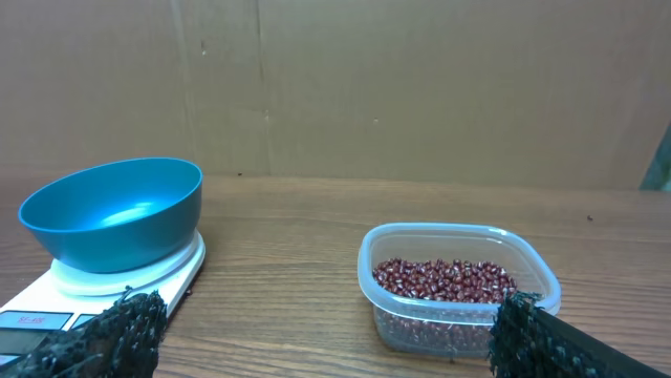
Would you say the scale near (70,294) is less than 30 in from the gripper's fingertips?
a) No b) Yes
b)
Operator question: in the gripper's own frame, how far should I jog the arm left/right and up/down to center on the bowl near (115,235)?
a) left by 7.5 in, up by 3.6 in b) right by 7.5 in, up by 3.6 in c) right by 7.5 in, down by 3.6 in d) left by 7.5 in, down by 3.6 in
d)
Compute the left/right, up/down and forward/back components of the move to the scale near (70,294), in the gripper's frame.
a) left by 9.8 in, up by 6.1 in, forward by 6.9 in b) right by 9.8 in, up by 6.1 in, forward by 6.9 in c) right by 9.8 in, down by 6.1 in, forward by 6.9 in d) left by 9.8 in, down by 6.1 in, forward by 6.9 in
d)
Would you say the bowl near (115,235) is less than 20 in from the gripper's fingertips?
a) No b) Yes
b)
